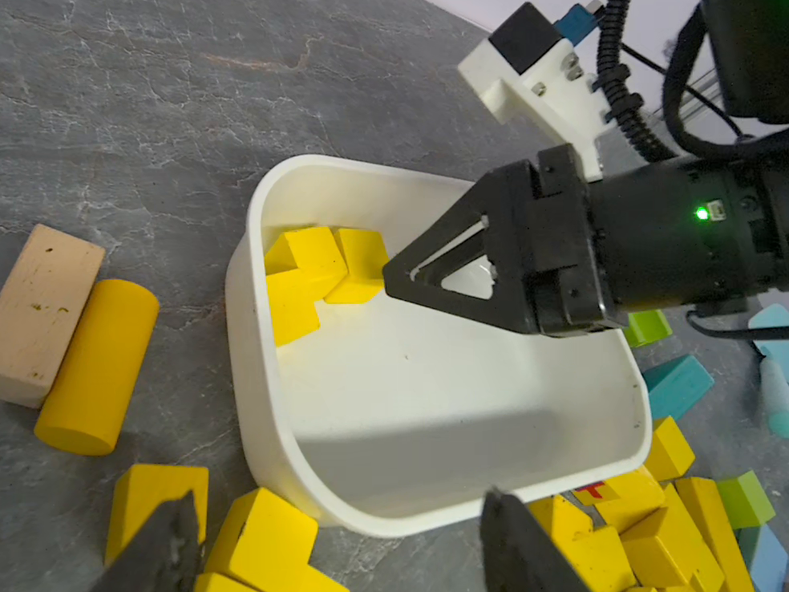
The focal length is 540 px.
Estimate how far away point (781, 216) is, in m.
0.180
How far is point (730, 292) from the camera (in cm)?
19.6
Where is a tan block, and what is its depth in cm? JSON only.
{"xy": [35, 315], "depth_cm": 20.7}
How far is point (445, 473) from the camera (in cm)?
30.0
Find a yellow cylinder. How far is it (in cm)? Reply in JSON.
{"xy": [96, 365], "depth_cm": 21.0}
